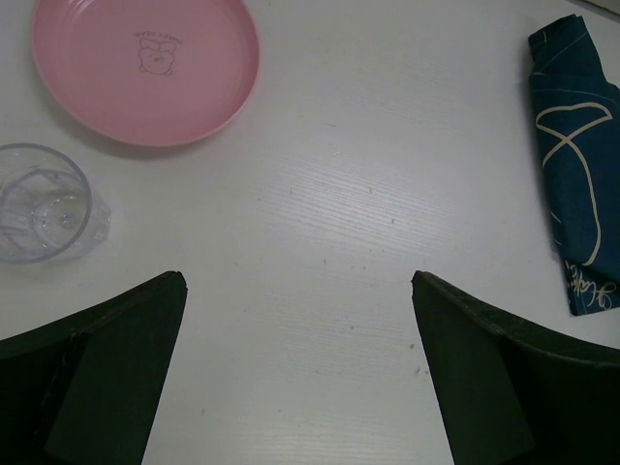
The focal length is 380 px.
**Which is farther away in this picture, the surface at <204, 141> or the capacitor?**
Capacitor not visible.

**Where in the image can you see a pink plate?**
<145, 69>

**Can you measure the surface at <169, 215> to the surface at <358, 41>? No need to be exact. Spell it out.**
Twenty-nine centimetres.

